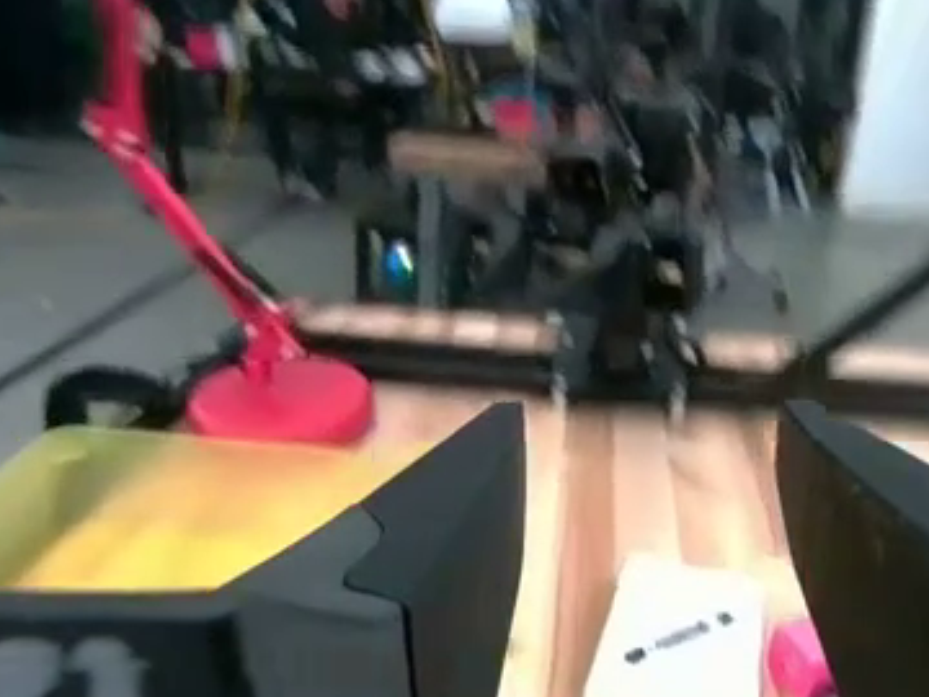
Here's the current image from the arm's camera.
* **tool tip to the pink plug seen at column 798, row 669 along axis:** 25.6 centimetres
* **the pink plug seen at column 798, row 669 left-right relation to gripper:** Right
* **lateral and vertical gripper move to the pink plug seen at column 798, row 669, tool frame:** Right: 10.5 centimetres, down: 28.7 centimetres
